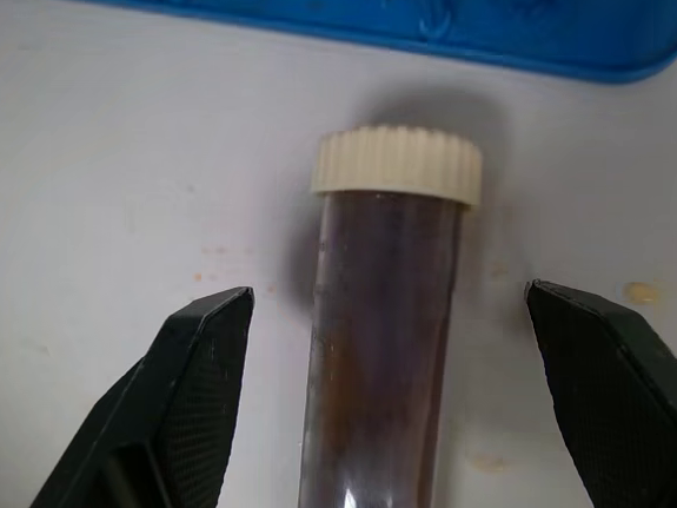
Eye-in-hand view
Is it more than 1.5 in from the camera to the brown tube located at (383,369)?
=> yes
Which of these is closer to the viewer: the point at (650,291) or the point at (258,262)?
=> point at (650,291)
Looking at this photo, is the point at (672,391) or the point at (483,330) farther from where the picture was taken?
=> point at (483,330)
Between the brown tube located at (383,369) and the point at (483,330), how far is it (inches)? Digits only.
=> 1.2
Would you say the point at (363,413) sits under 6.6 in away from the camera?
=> yes
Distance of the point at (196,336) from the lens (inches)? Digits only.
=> 2.8
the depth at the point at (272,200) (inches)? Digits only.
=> 4.8
